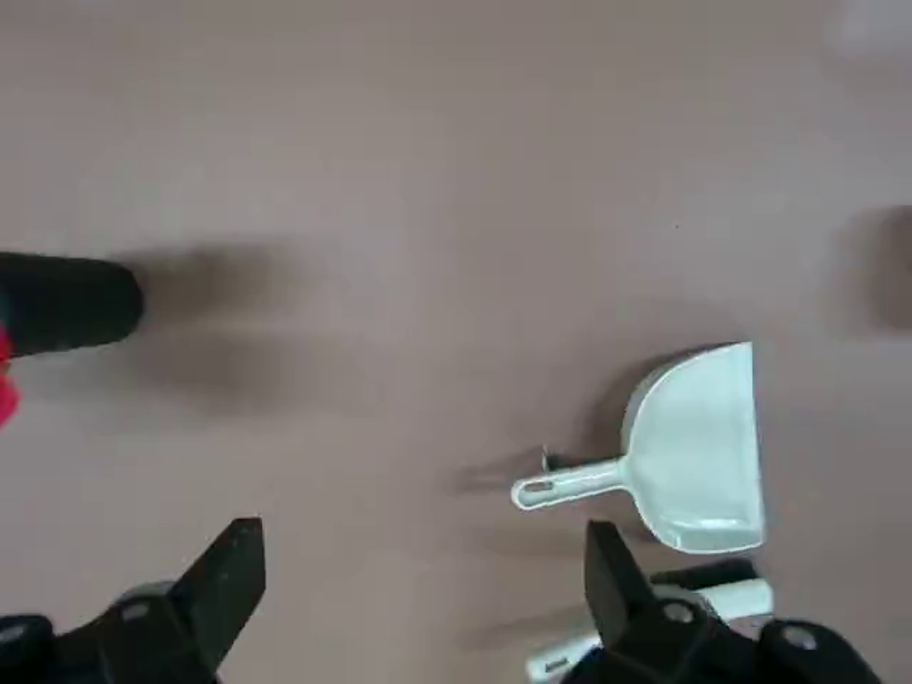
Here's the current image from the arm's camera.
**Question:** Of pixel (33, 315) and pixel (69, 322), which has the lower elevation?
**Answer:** pixel (69, 322)

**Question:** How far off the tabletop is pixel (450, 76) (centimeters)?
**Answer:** 0.0

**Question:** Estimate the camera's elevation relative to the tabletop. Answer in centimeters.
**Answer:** 61.7

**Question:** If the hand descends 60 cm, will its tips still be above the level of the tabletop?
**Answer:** nope

